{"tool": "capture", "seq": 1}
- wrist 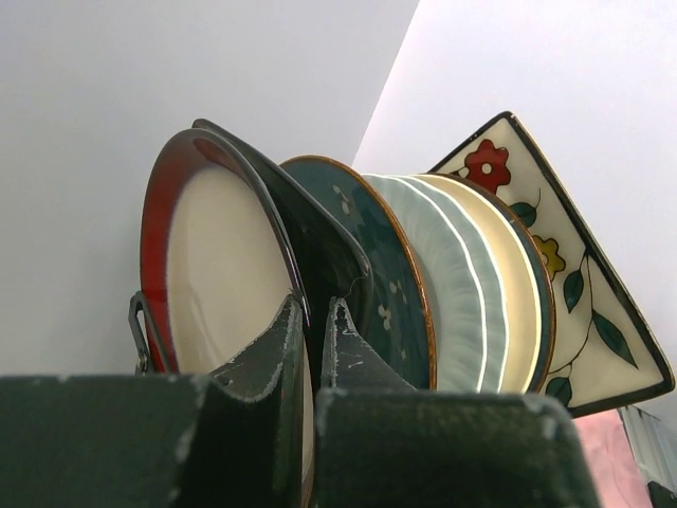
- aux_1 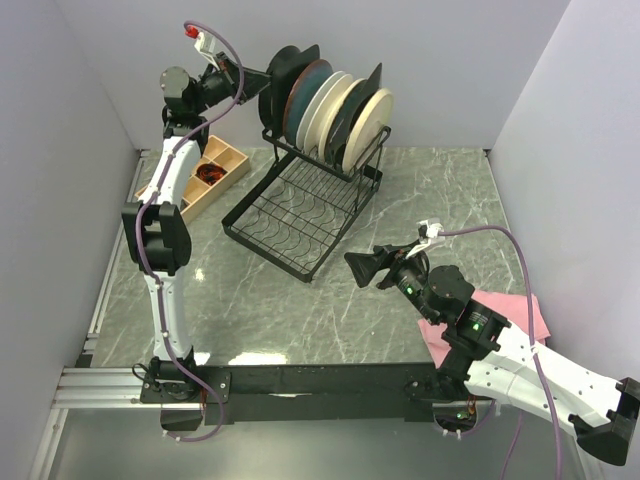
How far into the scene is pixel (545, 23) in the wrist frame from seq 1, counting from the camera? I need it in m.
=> Around 0.646 m.
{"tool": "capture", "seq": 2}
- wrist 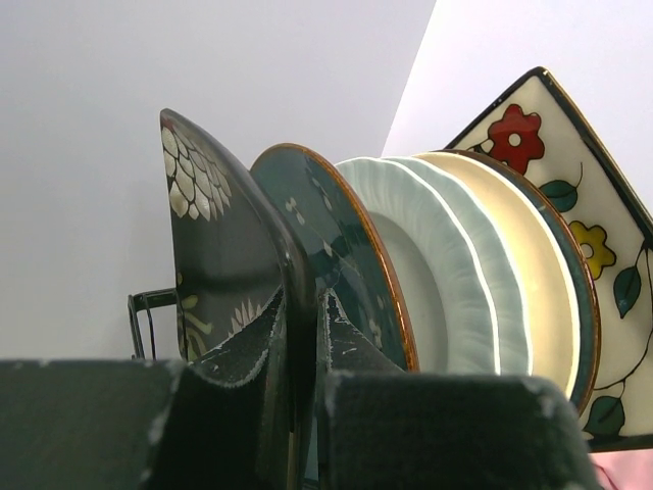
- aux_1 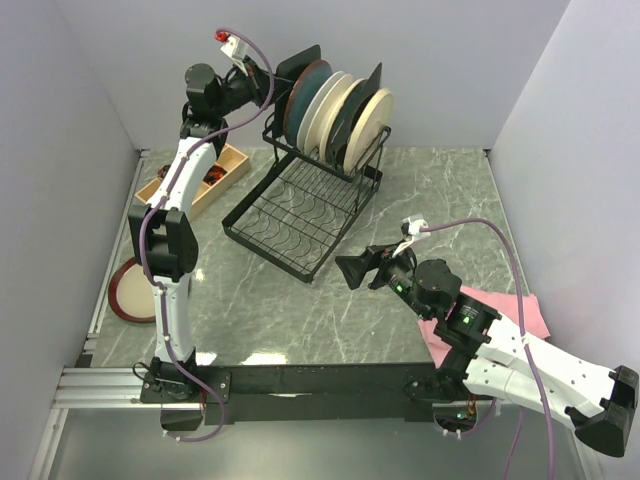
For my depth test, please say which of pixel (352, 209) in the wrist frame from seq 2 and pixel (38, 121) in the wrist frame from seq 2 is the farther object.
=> Pixel (38, 121) in the wrist frame from seq 2.
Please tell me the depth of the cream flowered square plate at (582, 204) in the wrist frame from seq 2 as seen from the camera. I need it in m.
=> Around 0.225 m.
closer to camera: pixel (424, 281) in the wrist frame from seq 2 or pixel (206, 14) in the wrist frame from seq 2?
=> Pixel (424, 281) in the wrist frame from seq 2.
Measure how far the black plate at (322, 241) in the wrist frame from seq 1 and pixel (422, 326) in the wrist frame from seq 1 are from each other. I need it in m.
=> Around 0.068 m.
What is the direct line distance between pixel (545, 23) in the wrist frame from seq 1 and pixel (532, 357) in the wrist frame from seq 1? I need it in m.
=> Around 0.620 m.
